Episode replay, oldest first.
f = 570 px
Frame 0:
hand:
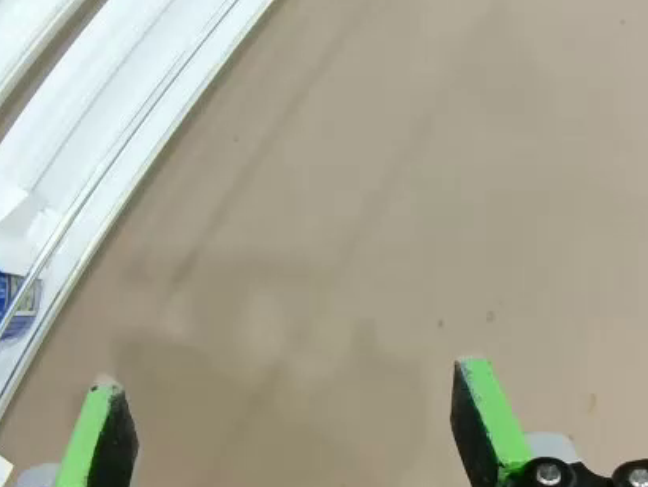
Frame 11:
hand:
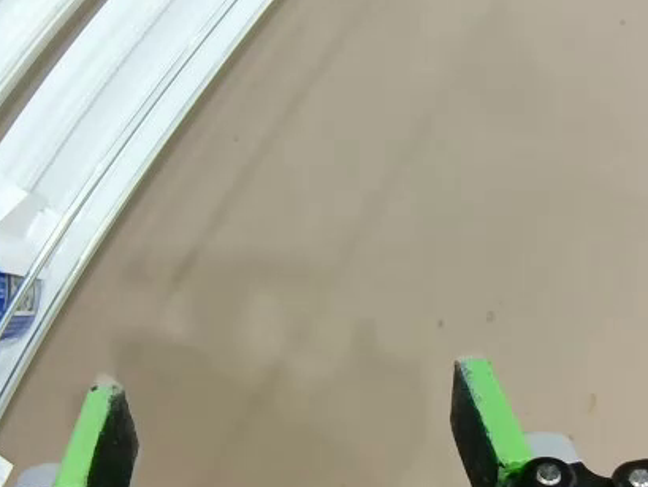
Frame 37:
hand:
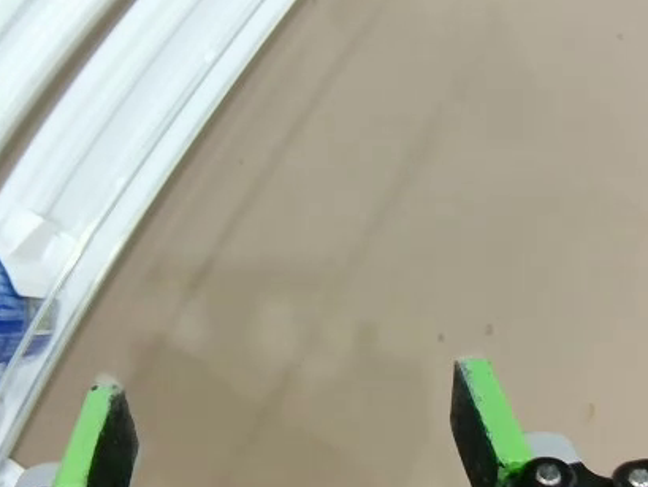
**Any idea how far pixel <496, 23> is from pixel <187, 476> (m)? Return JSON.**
{"result_m": 0.291}

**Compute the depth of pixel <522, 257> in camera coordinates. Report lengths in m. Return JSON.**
{"result_m": 0.289}

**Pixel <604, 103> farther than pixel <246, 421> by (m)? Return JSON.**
{"result_m": 0.056}

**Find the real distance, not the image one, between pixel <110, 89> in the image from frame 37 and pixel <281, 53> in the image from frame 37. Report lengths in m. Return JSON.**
{"result_m": 0.087}

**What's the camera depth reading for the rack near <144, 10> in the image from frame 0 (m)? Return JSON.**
{"result_m": 0.247}

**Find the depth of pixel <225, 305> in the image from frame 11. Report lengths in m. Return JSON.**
{"result_m": 0.248}

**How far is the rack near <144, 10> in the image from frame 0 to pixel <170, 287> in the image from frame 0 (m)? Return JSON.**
{"result_m": 0.130}

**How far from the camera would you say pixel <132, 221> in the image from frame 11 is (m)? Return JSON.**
{"result_m": 0.243}

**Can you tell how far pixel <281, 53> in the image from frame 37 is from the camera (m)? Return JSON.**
{"result_m": 0.279}

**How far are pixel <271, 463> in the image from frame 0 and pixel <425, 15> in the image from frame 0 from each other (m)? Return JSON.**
{"result_m": 0.235}

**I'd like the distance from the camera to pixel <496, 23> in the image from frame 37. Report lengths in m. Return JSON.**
{"result_m": 0.304}

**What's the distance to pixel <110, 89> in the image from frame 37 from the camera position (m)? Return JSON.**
{"result_m": 0.254}

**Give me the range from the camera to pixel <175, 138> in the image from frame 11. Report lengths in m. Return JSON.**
{"result_m": 0.251}

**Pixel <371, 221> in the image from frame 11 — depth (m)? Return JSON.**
{"result_m": 0.265}

